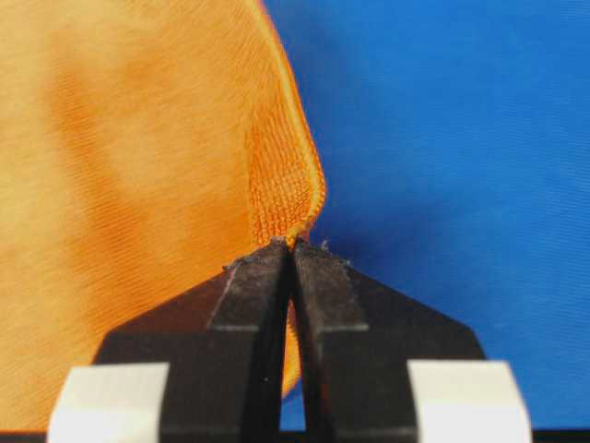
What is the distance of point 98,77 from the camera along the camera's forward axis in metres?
0.23

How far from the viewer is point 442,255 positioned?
21.4 centimetres

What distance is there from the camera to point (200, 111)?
228 mm

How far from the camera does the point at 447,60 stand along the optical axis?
0.781ft

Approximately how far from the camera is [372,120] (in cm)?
23.3

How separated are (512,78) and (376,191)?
2.79 inches

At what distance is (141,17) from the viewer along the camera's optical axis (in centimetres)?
23.5

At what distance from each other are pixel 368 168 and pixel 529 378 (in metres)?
0.09

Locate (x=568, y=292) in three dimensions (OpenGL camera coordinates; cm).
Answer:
(9.6, -2.1, -20.6)

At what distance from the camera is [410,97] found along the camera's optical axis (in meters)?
0.23

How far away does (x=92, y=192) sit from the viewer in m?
0.22

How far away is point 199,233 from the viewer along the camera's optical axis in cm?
21.3

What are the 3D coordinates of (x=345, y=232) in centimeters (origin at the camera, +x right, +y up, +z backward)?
(2.0, -0.1, -21.9)

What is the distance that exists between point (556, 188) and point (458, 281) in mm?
51

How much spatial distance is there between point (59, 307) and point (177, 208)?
5.3cm

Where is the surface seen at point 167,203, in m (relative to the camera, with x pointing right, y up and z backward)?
(-0.045, 0.010, -0.217)

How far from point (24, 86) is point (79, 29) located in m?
0.03

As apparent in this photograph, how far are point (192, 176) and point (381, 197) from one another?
7.0 cm
